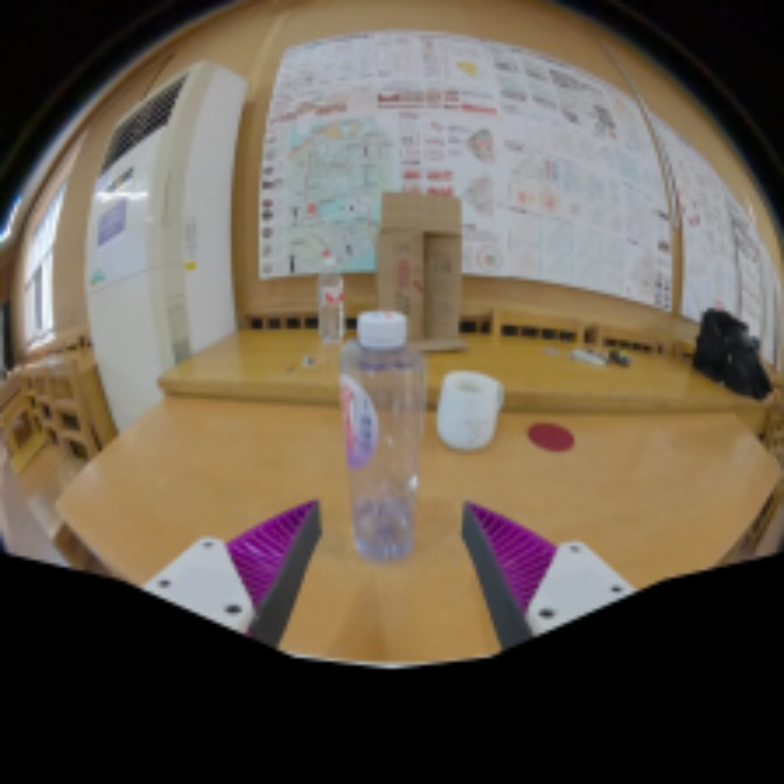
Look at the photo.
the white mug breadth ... 3.4 inches
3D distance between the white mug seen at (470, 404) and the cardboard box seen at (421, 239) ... 19.1 inches
